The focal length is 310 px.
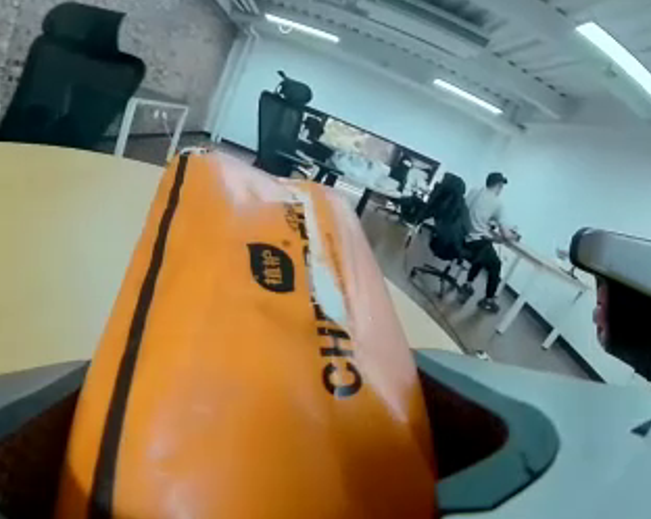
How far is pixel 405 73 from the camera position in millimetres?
4512

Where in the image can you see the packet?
(259, 417)

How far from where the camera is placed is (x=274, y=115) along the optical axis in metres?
1.695

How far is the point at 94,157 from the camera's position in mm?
531

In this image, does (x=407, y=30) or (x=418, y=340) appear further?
(x=407, y=30)

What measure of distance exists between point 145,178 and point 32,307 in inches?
16.76

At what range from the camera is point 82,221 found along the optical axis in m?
0.360

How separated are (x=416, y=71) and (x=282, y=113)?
3861 millimetres

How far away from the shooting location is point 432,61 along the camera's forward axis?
4.359m

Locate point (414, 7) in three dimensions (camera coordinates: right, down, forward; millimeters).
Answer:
(1086, -2604, 2738)

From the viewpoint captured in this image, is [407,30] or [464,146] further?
[464,146]

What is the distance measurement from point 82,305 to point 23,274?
78 millimetres

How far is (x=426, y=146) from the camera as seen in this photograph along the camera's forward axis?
17.038ft

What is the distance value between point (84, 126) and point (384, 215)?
195.50 inches

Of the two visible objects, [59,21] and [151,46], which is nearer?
[59,21]

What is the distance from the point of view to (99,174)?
48.9 centimetres

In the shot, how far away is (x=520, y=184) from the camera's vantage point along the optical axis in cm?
458.1

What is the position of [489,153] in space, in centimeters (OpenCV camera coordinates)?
(291.5, -173.0, 519.2)
